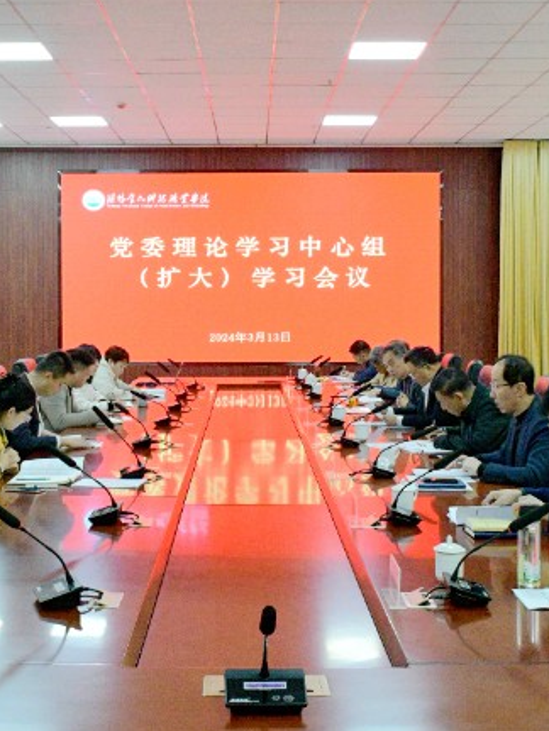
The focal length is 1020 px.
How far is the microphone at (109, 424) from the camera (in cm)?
467.8
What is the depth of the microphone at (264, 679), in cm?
196.2
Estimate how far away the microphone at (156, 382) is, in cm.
737.7
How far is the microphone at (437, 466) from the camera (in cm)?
342.2
